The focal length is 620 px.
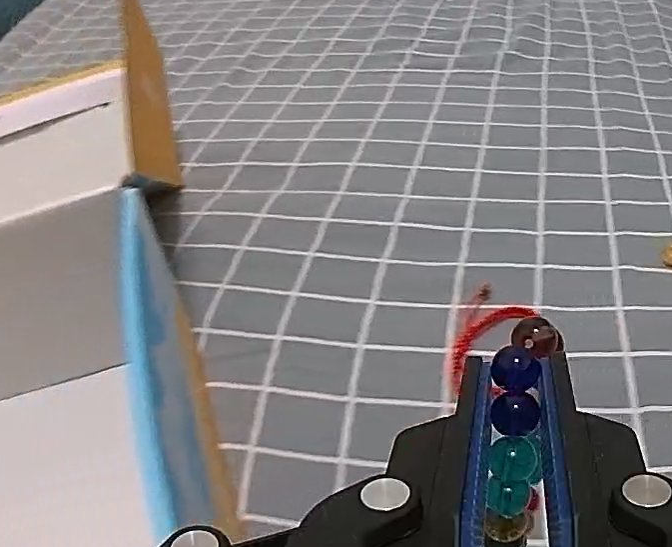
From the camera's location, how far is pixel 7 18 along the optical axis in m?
0.93

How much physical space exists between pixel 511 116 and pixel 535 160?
75mm

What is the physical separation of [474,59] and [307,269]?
349 millimetres

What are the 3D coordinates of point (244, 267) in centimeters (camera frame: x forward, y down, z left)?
(41.4, -0.3, 6.3)

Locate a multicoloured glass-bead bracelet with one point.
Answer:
(514,456)

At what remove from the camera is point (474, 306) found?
36.2 centimetres

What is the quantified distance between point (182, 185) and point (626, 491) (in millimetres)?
471

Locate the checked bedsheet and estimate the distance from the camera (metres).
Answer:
(467, 96), 0.560 metres

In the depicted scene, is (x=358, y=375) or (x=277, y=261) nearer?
(x=358, y=375)

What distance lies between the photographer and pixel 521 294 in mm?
362

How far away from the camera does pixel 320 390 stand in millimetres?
334

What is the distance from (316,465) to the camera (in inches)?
11.94

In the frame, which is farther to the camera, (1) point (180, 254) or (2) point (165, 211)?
(2) point (165, 211)

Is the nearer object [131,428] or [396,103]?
[131,428]

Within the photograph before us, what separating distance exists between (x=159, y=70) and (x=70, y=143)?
0.11m

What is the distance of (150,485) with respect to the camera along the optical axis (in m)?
0.18

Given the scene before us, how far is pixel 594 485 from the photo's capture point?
79 mm

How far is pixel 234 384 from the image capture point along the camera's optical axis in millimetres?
346

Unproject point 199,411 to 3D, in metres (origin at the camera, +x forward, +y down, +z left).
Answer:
(0.292, 0.066, 0.069)
